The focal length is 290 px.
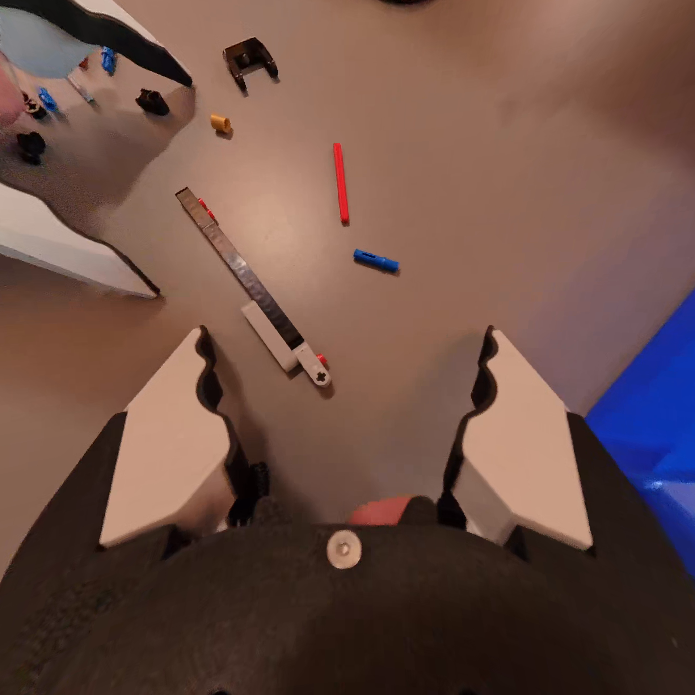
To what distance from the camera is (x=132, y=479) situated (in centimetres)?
6.4

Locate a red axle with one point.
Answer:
(340, 183)

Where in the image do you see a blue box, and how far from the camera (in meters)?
[654,398], 0.111 meters

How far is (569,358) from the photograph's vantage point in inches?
5.75

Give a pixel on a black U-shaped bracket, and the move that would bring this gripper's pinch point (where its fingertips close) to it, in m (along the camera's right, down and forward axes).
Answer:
[248, 62], offset (-0.059, -0.155, 0.021)

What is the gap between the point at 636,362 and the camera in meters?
0.140

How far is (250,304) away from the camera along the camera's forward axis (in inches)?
5.64

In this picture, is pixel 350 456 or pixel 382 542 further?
pixel 350 456

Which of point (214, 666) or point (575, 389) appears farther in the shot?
point (575, 389)

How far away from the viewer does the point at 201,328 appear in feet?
0.407

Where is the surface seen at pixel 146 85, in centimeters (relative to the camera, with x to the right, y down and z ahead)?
(-11.7, -15.3, 17.0)

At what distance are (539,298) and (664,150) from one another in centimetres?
12.3

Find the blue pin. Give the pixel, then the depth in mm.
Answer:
(375, 260), 149 mm

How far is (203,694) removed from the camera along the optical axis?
0.036 meters

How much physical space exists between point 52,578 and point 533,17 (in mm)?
330

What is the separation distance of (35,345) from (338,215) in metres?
0.163

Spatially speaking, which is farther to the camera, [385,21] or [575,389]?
[385,21]

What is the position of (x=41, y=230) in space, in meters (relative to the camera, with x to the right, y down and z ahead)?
(-0.114, -0.044, 0.108)

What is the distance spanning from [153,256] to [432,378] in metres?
0.156

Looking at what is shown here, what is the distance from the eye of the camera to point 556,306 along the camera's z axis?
15.1 cm

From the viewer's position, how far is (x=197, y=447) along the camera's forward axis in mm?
71

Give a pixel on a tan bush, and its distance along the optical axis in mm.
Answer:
(220,122), 160 mm
